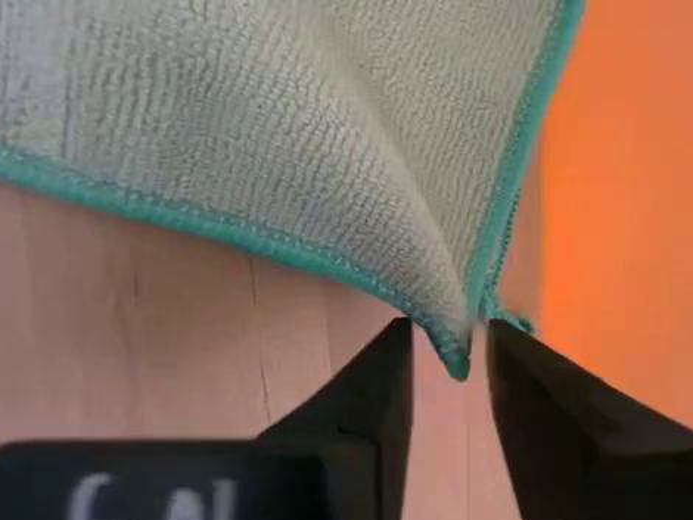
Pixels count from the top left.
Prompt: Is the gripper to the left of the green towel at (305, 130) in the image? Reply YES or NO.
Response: NO

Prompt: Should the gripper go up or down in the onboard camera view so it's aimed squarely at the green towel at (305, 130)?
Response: Up

